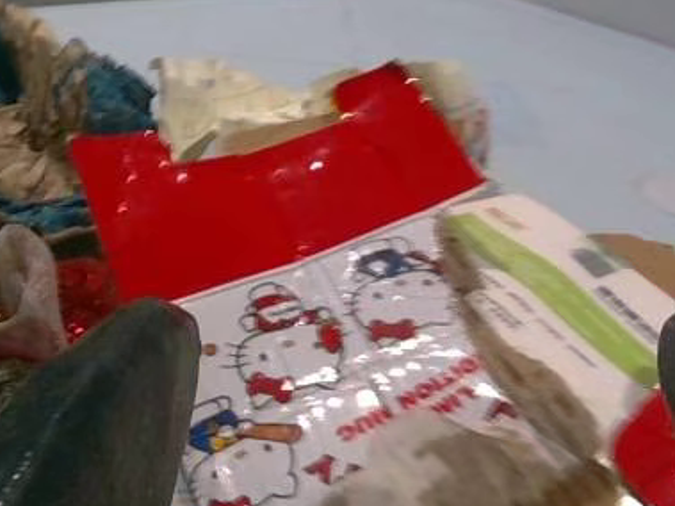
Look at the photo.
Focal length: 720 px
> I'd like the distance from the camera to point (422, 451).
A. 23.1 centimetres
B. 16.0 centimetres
B
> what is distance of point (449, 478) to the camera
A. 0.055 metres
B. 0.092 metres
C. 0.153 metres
C
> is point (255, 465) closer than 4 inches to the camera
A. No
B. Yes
A
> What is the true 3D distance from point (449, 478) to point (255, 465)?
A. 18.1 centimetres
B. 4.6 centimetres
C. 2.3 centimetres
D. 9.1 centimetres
B
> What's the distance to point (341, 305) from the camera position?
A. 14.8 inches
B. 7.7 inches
B
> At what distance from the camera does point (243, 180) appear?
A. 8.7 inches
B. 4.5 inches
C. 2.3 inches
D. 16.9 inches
A
